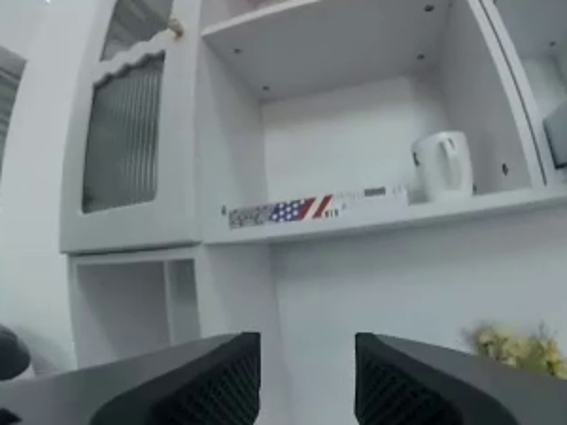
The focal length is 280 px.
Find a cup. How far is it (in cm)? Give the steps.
Pixel: (443, 163)
Edges: (418, 171), (471, 163)
Size in the image = √((471 - 418)² + (171 - 163)²) = 54 px
True size ≈ 6.9 cm
Distance = focal length · true size / size in the image = 280 · 6.9 / 54 = 35.8 cm
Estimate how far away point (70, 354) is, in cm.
68.5
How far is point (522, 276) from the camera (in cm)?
45.5
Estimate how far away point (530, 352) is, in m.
0.380
